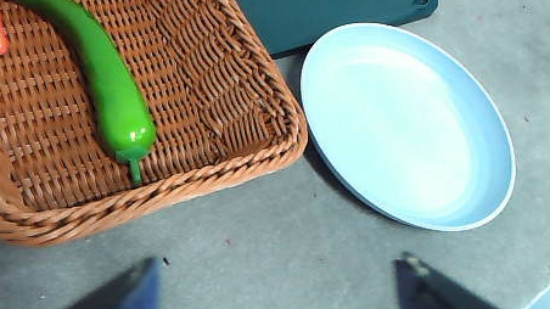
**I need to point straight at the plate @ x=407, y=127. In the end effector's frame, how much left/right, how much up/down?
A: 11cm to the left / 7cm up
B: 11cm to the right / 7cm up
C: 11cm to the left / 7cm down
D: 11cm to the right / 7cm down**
D

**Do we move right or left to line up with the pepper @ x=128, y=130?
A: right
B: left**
B

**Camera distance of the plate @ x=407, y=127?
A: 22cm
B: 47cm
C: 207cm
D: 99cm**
B

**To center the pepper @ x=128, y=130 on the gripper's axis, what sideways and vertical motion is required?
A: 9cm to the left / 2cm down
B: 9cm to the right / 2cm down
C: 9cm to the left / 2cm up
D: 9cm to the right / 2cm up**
A

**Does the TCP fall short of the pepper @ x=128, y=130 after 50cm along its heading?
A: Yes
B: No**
B

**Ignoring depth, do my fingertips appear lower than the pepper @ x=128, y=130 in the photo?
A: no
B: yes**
B

